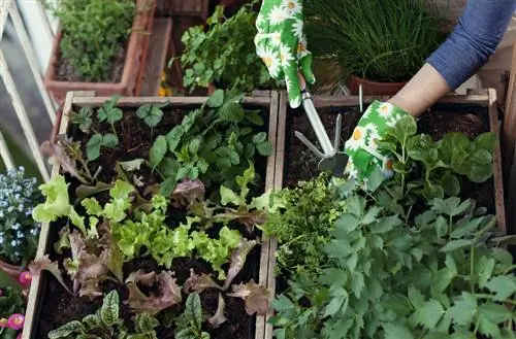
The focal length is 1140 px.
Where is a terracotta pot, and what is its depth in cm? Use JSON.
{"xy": [374, 87], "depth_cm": 245.5}
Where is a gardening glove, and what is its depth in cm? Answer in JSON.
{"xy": [368, 147], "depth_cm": 214.4}
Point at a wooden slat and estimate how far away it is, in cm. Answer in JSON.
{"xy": [158, 100], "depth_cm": 239.0}
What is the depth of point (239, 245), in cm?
217.3
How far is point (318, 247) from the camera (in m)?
2.072
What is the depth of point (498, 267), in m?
1.822
